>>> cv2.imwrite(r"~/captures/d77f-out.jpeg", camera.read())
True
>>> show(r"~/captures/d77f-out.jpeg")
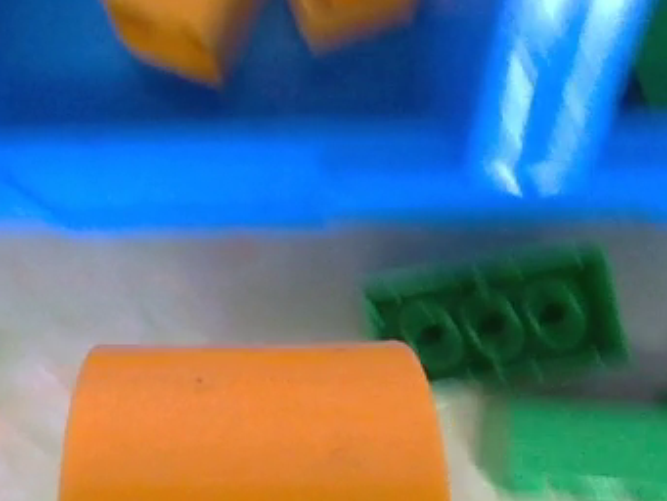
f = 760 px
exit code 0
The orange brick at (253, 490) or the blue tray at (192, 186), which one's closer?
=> The orange brick
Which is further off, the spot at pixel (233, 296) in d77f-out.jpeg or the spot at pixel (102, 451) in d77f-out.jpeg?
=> The spot at pixel (233, 296) in d77f-out.jpeg
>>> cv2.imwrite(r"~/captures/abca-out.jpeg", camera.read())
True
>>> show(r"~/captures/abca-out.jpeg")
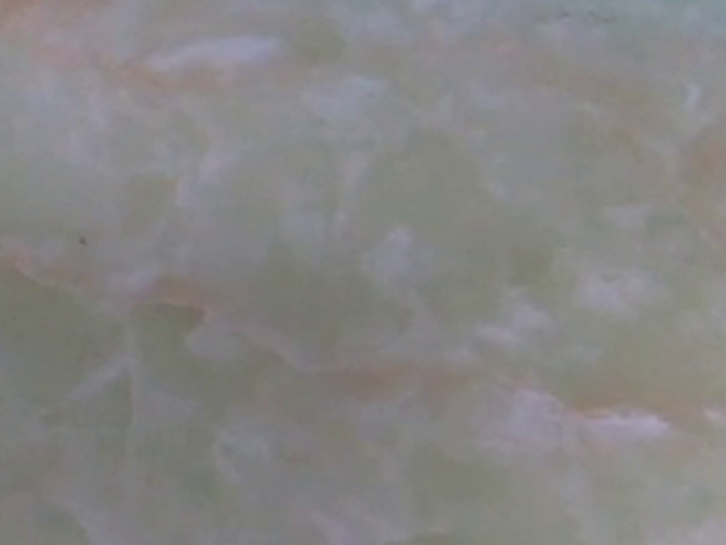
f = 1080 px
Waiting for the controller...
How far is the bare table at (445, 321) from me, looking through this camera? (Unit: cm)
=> Approx. 23.4 cm
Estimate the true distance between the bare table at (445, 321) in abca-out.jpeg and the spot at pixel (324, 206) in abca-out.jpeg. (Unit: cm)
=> Approx. 3.7 cm
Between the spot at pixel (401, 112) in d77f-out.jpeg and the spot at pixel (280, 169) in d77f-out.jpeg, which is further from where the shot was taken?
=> The spot at pixel (401, 112) in d77f-out.jpeg
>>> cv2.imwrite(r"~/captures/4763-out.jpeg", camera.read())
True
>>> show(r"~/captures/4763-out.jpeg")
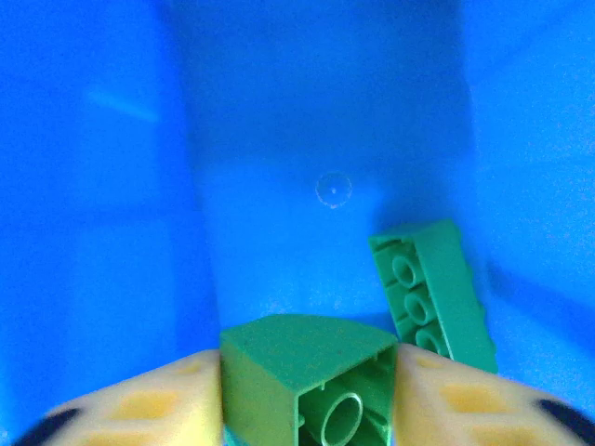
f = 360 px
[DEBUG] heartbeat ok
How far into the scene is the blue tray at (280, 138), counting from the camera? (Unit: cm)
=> Approx. 16.6 cm
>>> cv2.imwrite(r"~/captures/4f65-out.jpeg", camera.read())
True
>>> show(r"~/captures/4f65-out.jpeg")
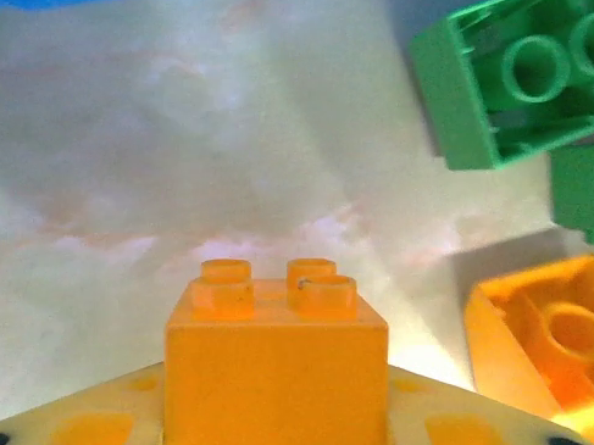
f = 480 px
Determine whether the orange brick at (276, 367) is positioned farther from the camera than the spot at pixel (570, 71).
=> No
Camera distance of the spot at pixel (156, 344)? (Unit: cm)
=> Approx. 10.8 cm
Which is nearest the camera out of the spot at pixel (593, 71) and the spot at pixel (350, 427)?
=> The spot at pixel (350, 427)
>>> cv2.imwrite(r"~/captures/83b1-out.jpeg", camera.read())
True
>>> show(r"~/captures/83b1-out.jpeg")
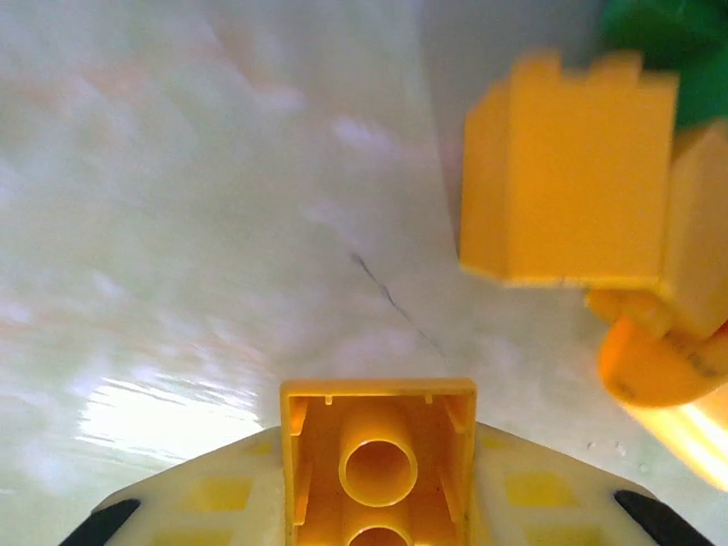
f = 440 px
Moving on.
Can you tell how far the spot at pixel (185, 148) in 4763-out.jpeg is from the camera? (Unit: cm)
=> Approx. 16.2 cm
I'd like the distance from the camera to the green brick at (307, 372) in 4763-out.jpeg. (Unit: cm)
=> Approx. 7.4 cm
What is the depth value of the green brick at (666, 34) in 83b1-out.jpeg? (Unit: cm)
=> Approx. 9.5 cm
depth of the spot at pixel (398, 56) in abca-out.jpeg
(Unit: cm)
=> Approx. 25.5 cm
